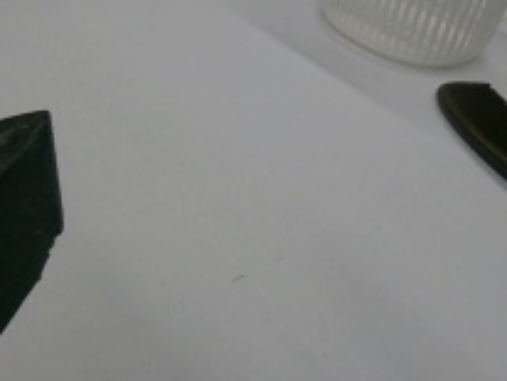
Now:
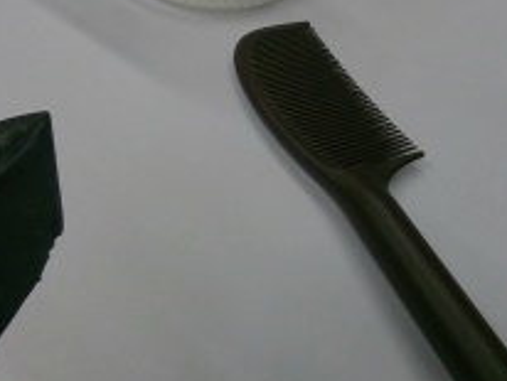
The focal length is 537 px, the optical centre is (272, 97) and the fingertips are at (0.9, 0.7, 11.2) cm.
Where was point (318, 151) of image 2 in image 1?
out of view
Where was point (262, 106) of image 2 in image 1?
[473, 135]
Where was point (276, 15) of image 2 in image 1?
[461, 75]
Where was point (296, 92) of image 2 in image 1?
[496, 128]
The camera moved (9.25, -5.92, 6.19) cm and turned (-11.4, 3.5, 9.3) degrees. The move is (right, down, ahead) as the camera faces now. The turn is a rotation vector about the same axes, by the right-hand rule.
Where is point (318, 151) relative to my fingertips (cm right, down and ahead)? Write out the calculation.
In image 1: out of view, so can't triangulate
Depth ≈ 21.6 cm
Right of the camera = (x - centre x) × depth / focal length = (318 - 272) × 21.6 / 537 = 1.9 cm
Down from the camera = (y - centre y) × depth / focal length = (151 - 97) × 21.6 / 537 = 2.2 cm
Offset = (right, down, depth) - fingertips = (1.9, 2.2, 21.6) - (0.9, 0.7, 11.2) = (1.0, 1.5, 10.4) cm
Between the fingers? no
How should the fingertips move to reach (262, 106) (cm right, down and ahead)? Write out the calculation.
In image 1: (473, 135)
Lens distortion: small
Without the rotation = (473, 135) rotated by (11.4, -3.5, -9.3) degrees = (433, -2)
Disparity in x = 433 - 262 = 171 px
Pixels from centre = 433 - 272 = 161 px
Depth = (focal length × move right - pixels from centre × move ahead) / disparity = (537 × 9.25 - 161 × 6.19) / 171 = (4967.25 - 996.59) / 171 = 3970.66 / 171 = 23.2 cm
Right of the camera = (x - centre x) × depth / focal length = (262 - 272) × 23.2 / 537 = -0.4 cm
Down from the camera = (y - centre y) × depth / focal length = (106 - 97) × 23.2 / 537 = 0.4 cm
Offset = (right, down, depth) - fingertips = (-0.4, 0.4, 23.2) - (0.9, 0.7, 11.2) = (-1.3, -0.3, 12.0) cm
Between the fingers? no
